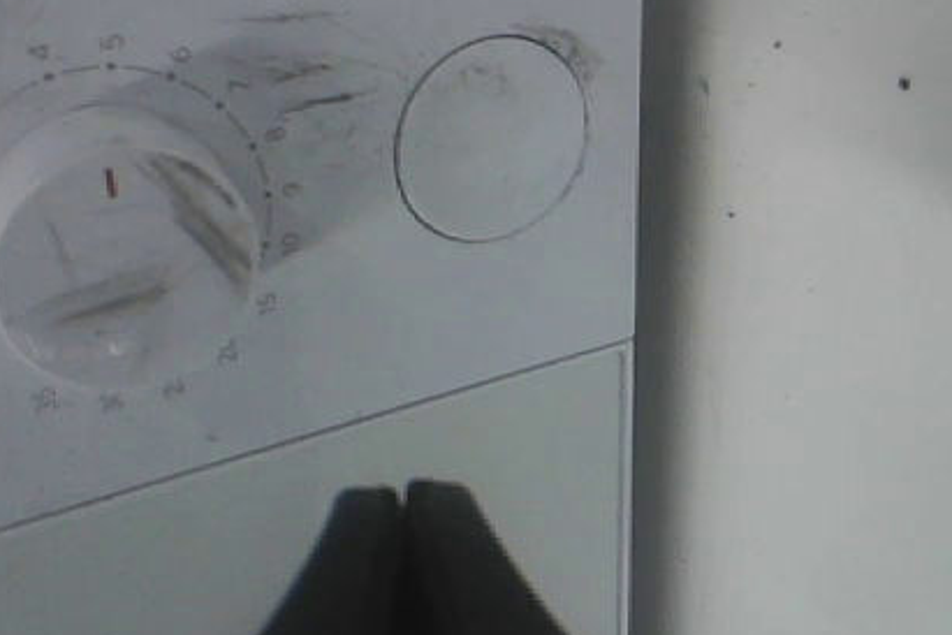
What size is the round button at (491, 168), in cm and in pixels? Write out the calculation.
Physical size ~ 3.5 cm
Endpoints: (491, 38), (491, 242)
Apparent size = 242 - 38 = 204 px
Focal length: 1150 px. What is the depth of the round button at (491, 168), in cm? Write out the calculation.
Depth = focal length * physical size / apparent size = 1150 * 3.5 / 204 = 19.7 cm
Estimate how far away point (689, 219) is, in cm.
22.6
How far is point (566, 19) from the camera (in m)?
0.187
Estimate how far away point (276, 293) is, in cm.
18.6
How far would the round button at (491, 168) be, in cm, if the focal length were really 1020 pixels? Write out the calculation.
Depth = focal length * physical size / apparent size = 1020 * 3.5 / 204 = 17.5 cm
